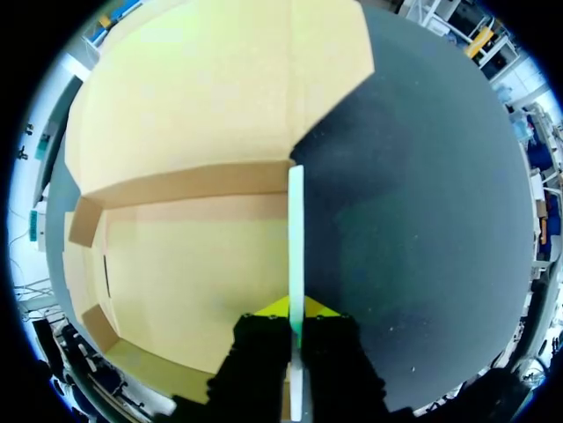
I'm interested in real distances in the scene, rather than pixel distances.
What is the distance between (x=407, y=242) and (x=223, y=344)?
0.471 ft

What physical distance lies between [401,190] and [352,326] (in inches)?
3.66

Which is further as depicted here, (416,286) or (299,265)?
(416,286)

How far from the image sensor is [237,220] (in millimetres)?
109

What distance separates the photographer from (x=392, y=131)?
0.368 ft

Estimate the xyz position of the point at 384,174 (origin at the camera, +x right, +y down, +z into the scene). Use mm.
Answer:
(61, -35, 110)

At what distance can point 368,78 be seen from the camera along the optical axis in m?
0.115

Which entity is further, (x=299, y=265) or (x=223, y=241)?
(x=223, y=241)

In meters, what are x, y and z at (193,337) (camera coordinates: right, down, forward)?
(-0.074, 0.080, 0.101)

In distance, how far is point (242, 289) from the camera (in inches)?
4.12

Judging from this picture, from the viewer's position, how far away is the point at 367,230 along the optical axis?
0.354 ft

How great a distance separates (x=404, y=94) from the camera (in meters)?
0.114

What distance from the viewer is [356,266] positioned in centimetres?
10.7

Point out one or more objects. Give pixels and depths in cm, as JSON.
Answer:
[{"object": "upright side wall", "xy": [296, 229], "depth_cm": 7.7}]

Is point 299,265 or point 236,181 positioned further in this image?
point 236,181

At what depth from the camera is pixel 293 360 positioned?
0.229ft

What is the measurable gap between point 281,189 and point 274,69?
115 mm

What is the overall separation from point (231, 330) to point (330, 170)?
122 mm
